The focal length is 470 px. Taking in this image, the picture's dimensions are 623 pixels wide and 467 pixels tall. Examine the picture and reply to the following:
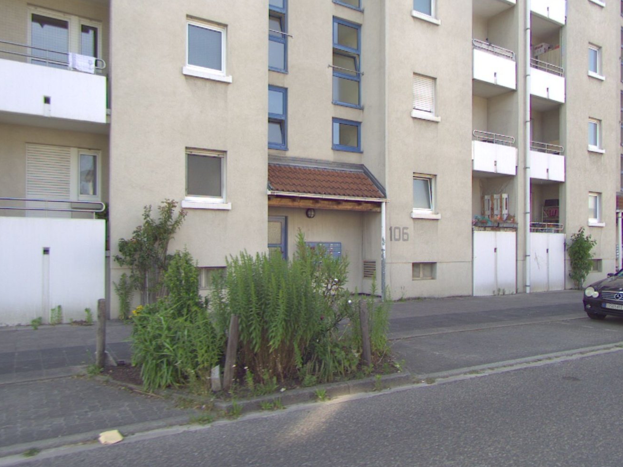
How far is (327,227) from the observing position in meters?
13.1

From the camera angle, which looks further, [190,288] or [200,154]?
[200,154]

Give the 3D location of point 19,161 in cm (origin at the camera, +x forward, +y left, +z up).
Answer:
(926, 598, 143)

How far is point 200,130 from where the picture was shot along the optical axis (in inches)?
399

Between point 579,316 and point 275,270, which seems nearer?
point 275,270

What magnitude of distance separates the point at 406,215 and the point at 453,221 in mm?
1962

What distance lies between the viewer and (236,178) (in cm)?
1057

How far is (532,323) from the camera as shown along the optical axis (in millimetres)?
9646

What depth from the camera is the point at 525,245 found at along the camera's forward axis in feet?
53.1

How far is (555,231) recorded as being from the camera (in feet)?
57.0

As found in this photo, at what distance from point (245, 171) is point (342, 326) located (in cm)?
417

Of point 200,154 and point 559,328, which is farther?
point 200,154

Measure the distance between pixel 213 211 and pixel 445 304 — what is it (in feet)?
20.7

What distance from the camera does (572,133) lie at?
59.4 ft

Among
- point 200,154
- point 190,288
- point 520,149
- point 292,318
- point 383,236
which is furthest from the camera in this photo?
point 520,149

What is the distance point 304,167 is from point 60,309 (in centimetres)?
681

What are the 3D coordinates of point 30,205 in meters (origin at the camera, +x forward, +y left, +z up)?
(9.44, 5.87, 0.57)

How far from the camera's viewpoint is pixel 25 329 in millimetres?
8113

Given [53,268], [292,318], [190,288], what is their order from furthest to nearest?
[53,268], [190,288], [292,318]

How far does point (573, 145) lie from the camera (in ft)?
59.2

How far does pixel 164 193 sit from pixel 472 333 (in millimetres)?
6567

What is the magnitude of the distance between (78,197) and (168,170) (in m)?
2.16

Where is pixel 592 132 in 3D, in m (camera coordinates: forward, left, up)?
(19.12, -11.11, 3.85)
